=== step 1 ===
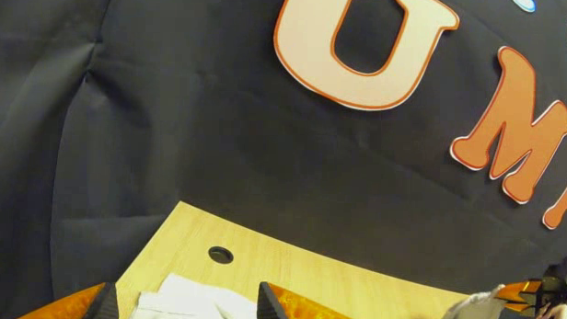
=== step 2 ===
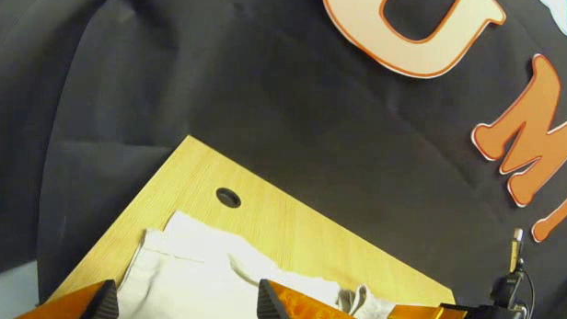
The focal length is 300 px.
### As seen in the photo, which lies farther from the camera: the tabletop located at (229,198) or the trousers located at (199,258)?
the tabletop

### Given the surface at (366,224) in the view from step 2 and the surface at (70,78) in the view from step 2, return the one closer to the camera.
the surface at (70,78) in the view from step 2

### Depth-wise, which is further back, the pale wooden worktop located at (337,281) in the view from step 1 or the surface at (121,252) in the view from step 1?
the pale wooden worktop located at (337,281) in the view from step 1

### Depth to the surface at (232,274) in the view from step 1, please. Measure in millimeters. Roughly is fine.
505 mm

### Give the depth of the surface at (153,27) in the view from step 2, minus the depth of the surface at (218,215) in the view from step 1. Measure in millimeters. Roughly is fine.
-230 mm

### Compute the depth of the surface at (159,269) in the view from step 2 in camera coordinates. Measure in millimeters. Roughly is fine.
329 mm

